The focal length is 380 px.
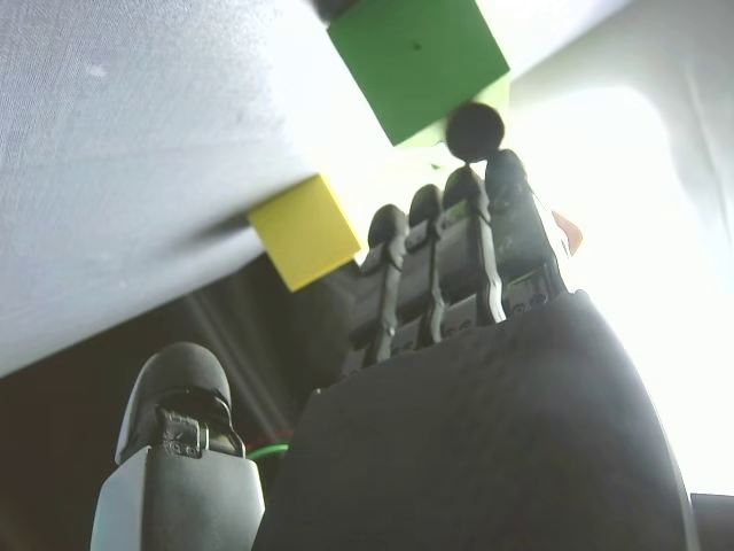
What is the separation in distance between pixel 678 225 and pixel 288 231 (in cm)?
54.7

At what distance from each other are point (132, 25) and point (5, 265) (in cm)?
21.2

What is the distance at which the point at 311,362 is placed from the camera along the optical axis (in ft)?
3.242

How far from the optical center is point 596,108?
20.50 inches

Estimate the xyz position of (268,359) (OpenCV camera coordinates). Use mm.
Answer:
(-329, 177, 1007)

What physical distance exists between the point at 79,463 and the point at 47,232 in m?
0.687

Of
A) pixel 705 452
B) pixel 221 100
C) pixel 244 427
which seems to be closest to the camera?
pixel 221 100

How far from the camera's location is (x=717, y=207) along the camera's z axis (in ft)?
1.661

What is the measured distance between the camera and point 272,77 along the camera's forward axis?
0.617 ft

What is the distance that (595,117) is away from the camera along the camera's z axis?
52.7cm

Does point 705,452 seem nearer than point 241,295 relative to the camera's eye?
Yes

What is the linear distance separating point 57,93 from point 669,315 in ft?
2.462

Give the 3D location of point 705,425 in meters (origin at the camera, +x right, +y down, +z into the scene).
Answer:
(0.547, 0.230, 0.649)

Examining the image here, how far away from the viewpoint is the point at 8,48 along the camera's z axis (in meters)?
0.099

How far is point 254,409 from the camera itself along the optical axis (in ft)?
3.077

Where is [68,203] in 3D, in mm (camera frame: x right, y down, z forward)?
(-175, -48, 201)

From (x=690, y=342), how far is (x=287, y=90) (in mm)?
705

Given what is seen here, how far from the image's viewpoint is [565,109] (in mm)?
540

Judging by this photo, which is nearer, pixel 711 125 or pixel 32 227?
pixel 32 227

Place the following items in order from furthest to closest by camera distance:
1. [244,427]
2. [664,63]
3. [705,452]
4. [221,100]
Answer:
[244,427]
[705,452]
[664,63]
[221,100]

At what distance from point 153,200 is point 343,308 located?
732mm

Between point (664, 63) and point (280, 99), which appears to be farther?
point (664, 63)

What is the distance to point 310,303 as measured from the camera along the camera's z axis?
100.6 centimetres
